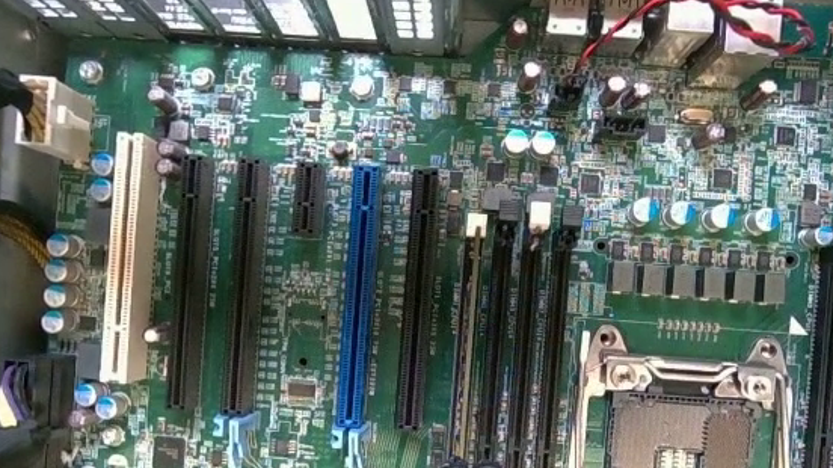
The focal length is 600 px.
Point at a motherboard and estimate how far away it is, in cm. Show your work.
Position in the image: (341, 274)
Edges: (52, 341), (821, 299)
Apparent size = sqrt((821 - 52)^2 + (341 - 299)^2) = 770 px
Real size: about 27.5 cm
Depth = focal length * real size / apparent size = 600 * 27.5 / 770 = 21.4 cm
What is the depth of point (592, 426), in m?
0.209
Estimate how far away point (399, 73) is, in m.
0.211
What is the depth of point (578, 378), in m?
0.207
